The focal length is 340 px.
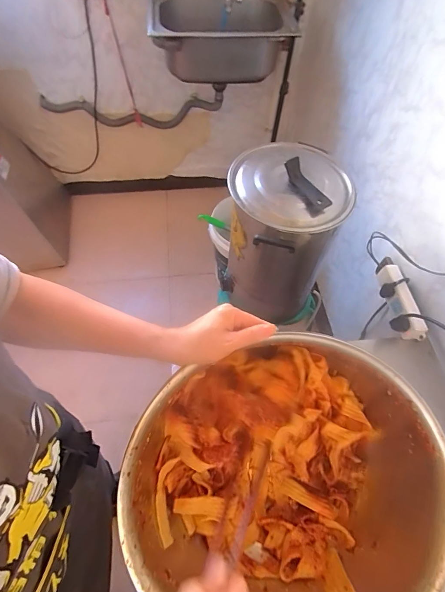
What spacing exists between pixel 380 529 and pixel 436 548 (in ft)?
0.356

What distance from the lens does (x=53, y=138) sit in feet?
4.994

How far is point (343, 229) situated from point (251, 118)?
791mm

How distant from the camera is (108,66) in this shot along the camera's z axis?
1287mm

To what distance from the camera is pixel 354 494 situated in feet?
1.791

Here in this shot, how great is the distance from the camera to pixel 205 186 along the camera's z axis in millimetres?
1824

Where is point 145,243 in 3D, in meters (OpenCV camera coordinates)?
(-0.454, -0.313, 2.031)

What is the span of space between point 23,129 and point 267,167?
1.344 meters

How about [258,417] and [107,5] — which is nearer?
[258,417]

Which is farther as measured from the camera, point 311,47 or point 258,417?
point 311,47

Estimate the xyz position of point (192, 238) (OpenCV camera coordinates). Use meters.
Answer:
(-0.174, -0.336, 1.964)

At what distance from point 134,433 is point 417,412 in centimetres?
32.7

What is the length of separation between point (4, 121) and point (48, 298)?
143.8cm

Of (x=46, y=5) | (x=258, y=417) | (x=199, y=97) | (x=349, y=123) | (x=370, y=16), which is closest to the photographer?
(x=258, y=417)

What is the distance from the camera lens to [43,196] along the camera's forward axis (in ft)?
5.018

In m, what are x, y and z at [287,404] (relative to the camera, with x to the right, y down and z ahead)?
(0.083, 0.136, 0.442)

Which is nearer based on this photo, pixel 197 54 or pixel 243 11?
pixel 197 54

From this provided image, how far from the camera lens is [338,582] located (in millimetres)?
479

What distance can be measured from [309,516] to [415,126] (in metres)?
0.774

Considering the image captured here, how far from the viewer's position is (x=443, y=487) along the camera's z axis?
40.4 centimetres

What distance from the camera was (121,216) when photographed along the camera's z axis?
6.644 feet

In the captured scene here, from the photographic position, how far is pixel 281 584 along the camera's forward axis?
49.4 cm

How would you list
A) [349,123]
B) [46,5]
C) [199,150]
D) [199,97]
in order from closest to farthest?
1. [349,123]
2. [46,5]
3. [199,97]
4. [199,150]
